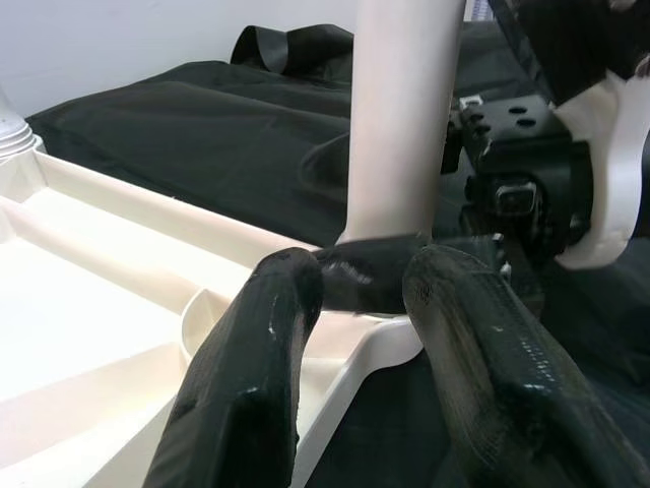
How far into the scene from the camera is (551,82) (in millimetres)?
117

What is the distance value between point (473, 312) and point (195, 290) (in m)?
0.18

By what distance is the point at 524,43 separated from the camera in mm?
115

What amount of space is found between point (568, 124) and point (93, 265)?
250mm

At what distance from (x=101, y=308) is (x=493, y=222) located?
202mm

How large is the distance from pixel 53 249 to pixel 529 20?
0.907 feet

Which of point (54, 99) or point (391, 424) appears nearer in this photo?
point (391, 424)

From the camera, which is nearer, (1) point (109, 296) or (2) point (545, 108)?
(2) point (545, 108)

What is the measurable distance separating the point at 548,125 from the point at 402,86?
5.1 centimetres

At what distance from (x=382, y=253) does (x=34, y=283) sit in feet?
0.74

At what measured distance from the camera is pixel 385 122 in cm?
15.4

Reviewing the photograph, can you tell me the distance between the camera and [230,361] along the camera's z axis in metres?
0.06

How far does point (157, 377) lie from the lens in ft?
0.61

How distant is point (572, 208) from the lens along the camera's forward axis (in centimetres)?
13.7

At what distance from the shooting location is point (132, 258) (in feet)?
0.81

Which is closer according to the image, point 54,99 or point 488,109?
point 488,109

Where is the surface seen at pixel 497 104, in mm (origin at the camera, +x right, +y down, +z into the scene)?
(64, -53, 156)

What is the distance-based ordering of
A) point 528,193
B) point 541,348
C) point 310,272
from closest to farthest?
point 541,348, point 310,272, point 528,193

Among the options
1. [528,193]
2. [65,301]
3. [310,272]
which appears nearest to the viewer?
[310,272]

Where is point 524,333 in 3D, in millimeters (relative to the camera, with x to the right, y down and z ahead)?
(29, 13, 62)

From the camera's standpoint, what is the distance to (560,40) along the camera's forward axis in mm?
109

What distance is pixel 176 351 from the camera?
0.20 meters

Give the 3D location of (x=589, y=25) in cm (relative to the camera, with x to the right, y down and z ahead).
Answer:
(6.7, -5.6, 10.5)
